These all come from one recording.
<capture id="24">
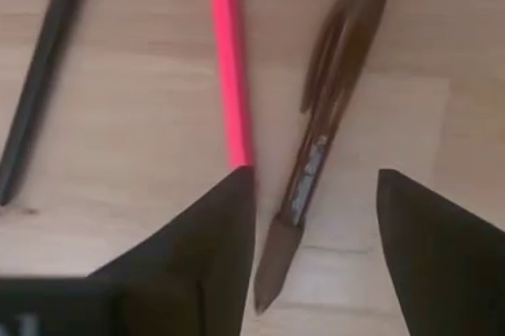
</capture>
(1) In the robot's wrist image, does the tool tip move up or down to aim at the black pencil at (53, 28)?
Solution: up
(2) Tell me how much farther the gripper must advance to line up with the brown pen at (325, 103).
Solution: 2.9 cm
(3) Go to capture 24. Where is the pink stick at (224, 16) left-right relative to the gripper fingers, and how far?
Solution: left by 2.7 cm
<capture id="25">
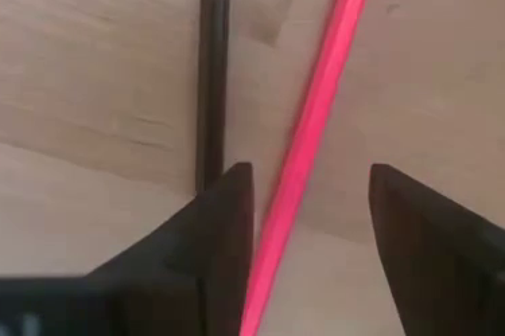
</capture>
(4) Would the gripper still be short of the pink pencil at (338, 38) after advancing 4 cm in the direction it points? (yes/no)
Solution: no
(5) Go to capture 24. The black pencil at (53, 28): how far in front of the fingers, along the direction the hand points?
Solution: 3.7 cm
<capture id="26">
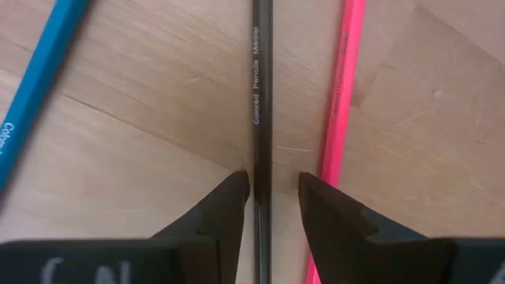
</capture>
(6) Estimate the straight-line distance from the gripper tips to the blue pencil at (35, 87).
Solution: 9.2 cm
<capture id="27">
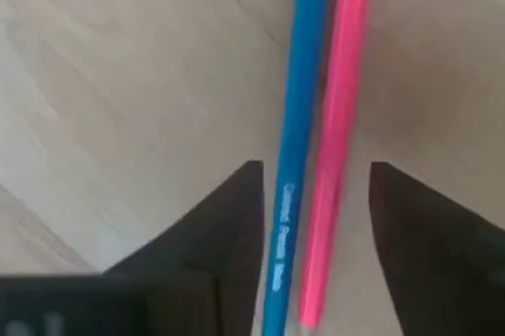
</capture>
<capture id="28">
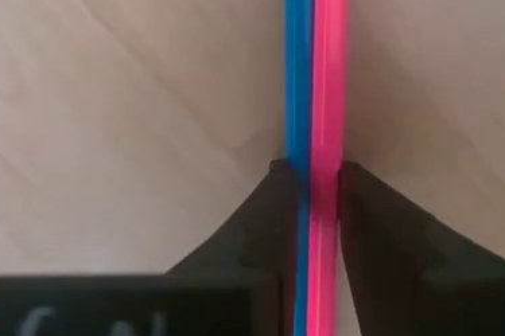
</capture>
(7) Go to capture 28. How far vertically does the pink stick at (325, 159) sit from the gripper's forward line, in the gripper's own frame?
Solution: up by 1.3 cm
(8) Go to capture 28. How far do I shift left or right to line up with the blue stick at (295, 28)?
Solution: left by 0.8 cm
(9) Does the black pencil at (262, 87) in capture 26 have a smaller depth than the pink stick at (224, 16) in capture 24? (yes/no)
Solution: yes
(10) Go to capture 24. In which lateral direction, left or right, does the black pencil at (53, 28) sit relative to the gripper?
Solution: left
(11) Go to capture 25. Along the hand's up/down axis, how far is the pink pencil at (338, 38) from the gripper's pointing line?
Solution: up by 3.2 cm
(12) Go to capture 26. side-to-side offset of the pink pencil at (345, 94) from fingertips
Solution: right by 2.4 cm
